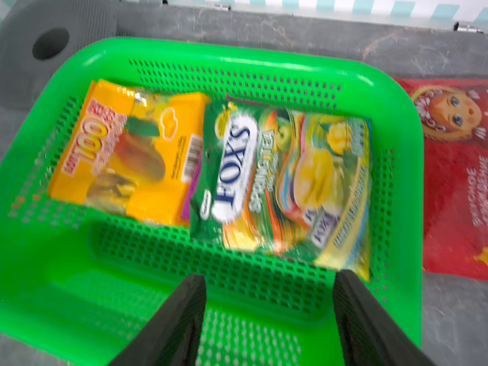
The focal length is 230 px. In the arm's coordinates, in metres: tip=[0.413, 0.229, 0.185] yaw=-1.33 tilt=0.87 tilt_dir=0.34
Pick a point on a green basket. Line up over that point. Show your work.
Green basket: pixel (68, 274)
Going straight down, the gripper lands at: (287, 275)
Offset right in the image ~ -0.230 m
Offset up in the image ~ -0.002 m
Image right, in the arm's axes = (cos(yaw), sin(yaw)) = (cos(-1.33), sin(-1.33)) = (0.238, -0.971)
Image up, in the arm's axes = (-sin(yaw), cos(yaw)) = (0.971, 0.238)
Move = offset right * image right + offset up * image up = -0.230 * (0.238, -0.971) + (-0.002) * (0.971, 0.238) = (-0.057, 0.223) m
New position = tip + move = (0.413, 0.229) + (-0.057, 0.223) = (0.356, 0.452) m
Length of the move = sqrt((-0.057)**2 + 0.223**2) = 0.230 m
Lined up already (within 0.02 m)? 0.230 >= 0.02, so no
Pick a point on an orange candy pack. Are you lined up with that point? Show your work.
Orange candy pack: pixel (126, 169)
Going straight down, the gripper lands at: (287, 275)
Offset right in the image ~ -0.168 m
Offset up in the image ~ 0.096 m
Image right, in the arm's axes = (cos(yaw), sin(yaw)) = (cos(-1.33), sin(-1.33)) = (0.238, -0.971)
Image up, in the arm's axes = (-sin(yaw), cos(yaw)) = (0.971, 0.238)
Move = offset right * image right + offset up * image up = -0.168 * (0.238, -0.971) + 0.096 * (0.971, 0.238) = (0.053, 0.186) m
New position = tip + move = (0.413, 0.229) + (0.053, 0.186) = (0.466, 0.415) m
Length of the move = sqrt(0.053**2 + 0.186**2) = 0.193 m
Lined up (within 0.02 m)? 0.193 >= 0.02, so no
